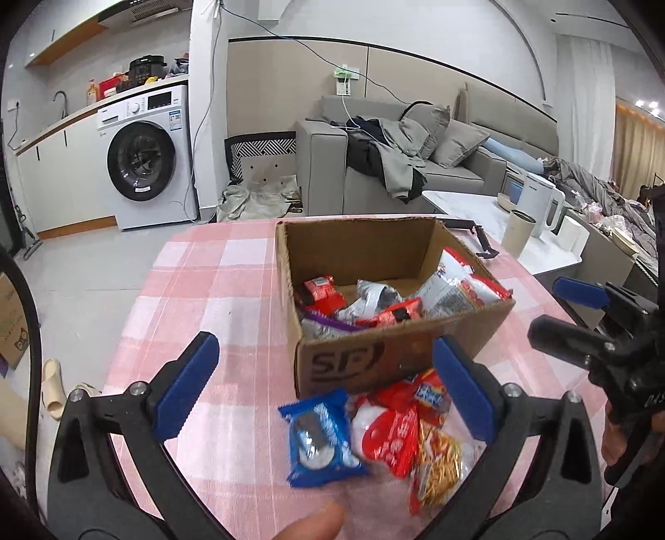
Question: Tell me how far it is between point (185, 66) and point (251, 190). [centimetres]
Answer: About 142.5 centimetres.

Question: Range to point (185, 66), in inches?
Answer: About 50.5 inches.

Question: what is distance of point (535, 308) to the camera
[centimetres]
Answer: About 40.9 centimetres.

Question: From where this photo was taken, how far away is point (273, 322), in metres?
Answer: About 0.380 metres.

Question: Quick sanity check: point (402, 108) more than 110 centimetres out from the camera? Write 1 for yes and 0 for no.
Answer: 1

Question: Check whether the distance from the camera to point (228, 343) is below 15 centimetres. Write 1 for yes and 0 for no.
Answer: 0

